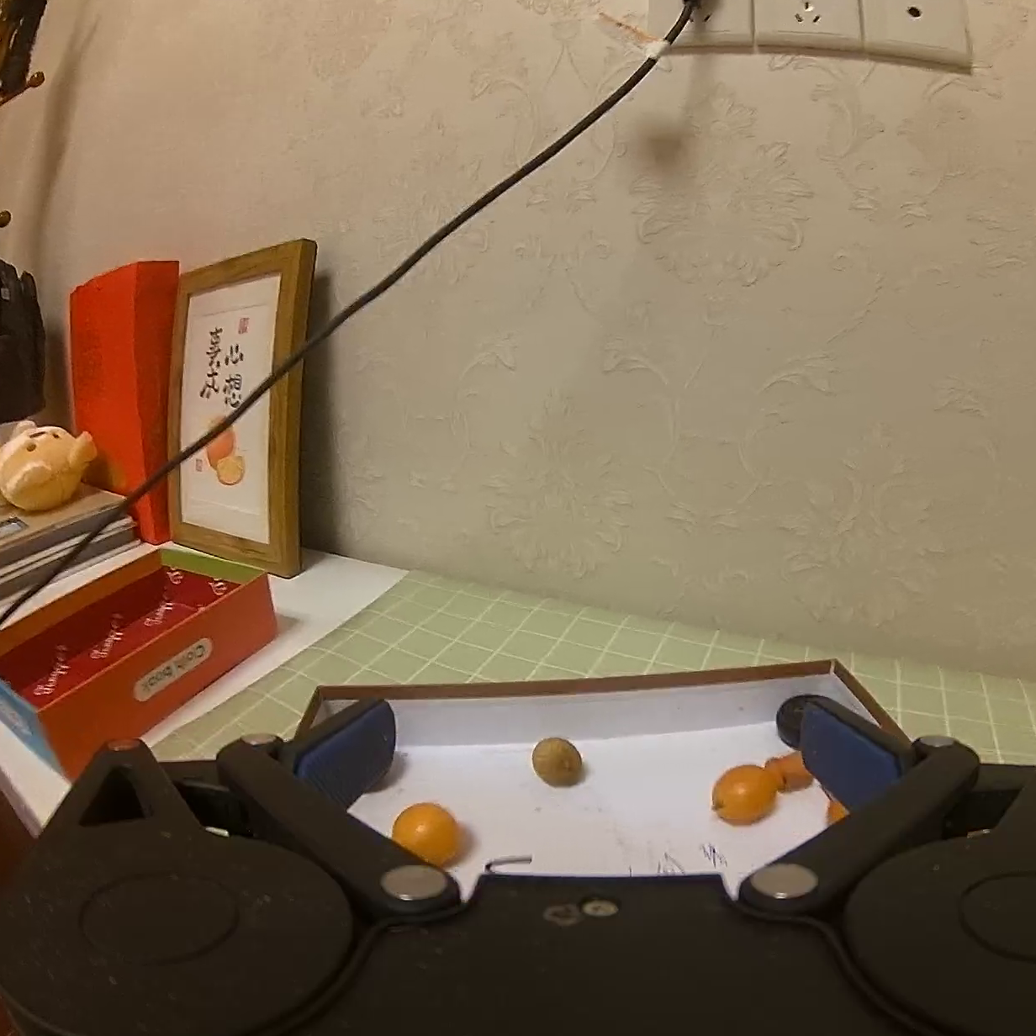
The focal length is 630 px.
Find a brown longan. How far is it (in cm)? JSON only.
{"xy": [555, 763], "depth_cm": 32.6}
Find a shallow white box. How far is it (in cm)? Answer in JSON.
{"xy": [617, 699], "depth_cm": 36.7}
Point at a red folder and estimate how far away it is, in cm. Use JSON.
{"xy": [116, 388], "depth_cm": 60.3}
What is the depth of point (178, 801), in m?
0.067
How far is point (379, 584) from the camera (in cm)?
57.2
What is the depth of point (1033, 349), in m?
0.372
